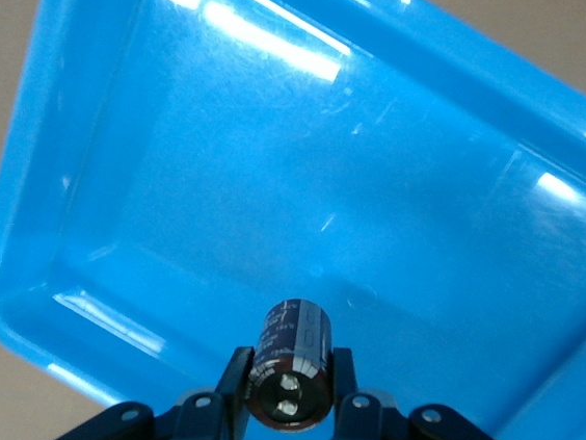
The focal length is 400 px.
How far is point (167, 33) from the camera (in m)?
0.197
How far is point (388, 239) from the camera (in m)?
0.214
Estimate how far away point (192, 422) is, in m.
0.107
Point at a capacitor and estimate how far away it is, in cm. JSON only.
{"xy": [289, 361], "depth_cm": 13.2}
